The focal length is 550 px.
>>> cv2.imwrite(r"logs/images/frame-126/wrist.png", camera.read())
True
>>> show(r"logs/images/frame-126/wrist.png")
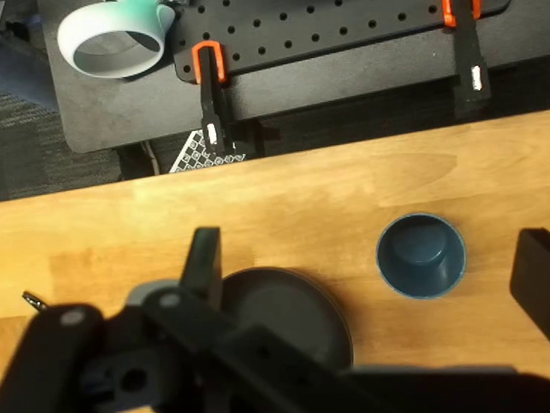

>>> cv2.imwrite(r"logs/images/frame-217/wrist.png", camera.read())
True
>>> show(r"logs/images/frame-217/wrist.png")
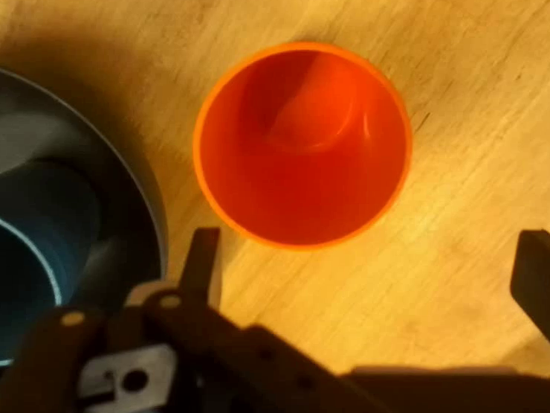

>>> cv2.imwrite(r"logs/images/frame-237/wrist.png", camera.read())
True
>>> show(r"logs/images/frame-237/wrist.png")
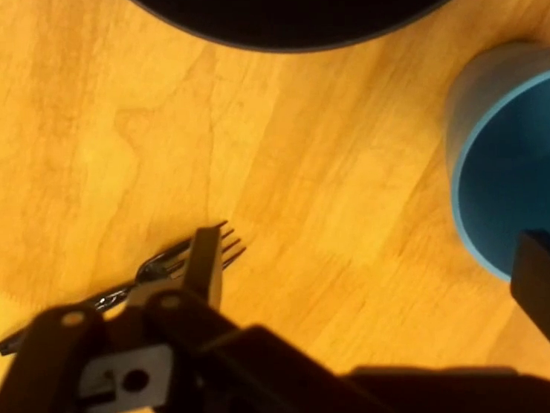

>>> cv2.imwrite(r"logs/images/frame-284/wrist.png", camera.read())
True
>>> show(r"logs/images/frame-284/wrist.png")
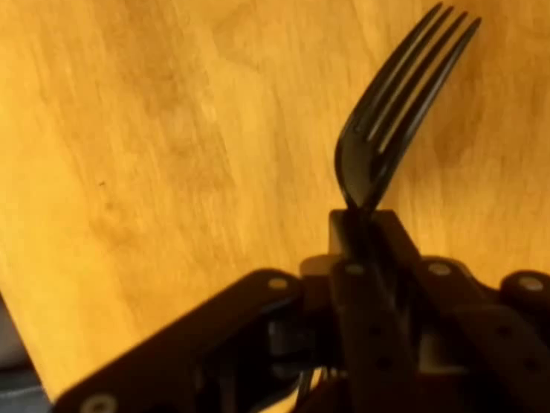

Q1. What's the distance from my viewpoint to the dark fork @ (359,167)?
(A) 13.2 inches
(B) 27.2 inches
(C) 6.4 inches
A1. C

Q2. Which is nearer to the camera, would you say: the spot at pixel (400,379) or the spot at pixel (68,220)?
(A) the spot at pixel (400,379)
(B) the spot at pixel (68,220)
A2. A

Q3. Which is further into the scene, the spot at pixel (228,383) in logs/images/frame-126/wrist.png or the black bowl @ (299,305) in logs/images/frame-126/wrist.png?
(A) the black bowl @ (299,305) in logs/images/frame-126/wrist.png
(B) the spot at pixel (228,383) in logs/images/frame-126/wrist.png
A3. A

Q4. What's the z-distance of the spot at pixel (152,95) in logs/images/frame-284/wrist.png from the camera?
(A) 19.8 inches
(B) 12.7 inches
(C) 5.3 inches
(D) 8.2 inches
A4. D

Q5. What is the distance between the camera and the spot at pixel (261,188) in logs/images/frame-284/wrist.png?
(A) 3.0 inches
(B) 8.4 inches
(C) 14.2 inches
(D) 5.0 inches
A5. B

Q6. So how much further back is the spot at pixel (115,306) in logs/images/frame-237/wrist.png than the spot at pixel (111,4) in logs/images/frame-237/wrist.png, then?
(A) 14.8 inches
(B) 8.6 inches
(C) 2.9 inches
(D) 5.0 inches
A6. C

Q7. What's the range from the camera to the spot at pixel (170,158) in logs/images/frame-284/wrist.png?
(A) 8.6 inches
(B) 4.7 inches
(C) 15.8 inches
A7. A

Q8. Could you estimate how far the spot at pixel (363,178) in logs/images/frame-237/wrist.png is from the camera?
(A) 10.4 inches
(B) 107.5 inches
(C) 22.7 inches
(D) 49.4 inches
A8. A

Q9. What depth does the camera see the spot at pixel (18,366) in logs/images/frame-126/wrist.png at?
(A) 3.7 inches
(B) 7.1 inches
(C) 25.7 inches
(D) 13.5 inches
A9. A

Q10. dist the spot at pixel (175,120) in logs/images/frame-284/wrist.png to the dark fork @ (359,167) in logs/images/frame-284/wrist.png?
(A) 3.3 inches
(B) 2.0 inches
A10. A

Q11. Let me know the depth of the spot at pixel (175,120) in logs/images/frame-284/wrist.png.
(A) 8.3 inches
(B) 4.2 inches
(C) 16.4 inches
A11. A

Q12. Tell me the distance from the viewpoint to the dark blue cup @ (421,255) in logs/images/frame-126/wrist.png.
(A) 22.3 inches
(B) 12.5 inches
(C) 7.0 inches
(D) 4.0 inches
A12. A

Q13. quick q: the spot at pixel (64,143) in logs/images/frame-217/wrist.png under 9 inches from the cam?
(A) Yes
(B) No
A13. B

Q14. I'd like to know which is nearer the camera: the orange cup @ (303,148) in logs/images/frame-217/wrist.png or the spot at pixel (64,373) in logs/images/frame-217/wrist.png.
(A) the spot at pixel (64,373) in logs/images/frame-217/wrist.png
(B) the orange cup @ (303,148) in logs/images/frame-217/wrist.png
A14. A

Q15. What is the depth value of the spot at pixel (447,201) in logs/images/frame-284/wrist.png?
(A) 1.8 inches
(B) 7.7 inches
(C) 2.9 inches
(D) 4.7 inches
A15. B

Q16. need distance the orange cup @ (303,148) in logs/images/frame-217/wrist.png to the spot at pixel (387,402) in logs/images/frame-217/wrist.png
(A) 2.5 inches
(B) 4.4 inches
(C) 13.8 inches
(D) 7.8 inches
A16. D

